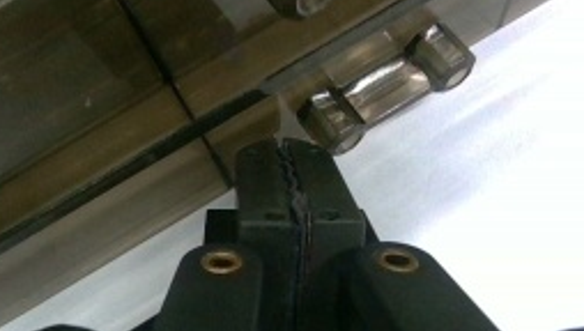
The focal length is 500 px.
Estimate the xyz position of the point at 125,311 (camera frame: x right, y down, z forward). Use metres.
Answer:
(-0.036, 0.032, 0.104)

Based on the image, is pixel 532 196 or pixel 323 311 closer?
pixel 323 311

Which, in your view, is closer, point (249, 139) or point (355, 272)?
point (355, 272)

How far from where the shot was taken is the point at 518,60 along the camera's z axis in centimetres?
12.3

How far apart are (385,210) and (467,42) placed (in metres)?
0.045

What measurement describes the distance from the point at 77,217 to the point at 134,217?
1.2 cm

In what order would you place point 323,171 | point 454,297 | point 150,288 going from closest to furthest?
point 454,297 < point 323,171 < point 150,288

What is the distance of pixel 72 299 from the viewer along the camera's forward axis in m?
0.100

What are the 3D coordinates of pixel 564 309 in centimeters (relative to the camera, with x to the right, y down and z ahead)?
(5.1, 2.7, 10.1)

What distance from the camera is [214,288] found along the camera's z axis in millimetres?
61

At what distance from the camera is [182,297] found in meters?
0.059

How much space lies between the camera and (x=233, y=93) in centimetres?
8.5

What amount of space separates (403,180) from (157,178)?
0.055m

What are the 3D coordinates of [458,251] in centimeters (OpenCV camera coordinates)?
(3.4, 1.8, 10.7)

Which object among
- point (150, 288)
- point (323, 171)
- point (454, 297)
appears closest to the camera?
point (454, 297)

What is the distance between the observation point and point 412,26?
94 mm

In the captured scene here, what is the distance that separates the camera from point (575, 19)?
12.6cm

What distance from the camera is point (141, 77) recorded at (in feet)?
0.264

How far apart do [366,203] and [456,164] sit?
2.1 cm

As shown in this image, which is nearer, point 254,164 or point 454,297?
point 454,297

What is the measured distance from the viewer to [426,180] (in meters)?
0.114

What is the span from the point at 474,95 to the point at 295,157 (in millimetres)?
54

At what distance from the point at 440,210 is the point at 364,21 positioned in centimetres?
4.5
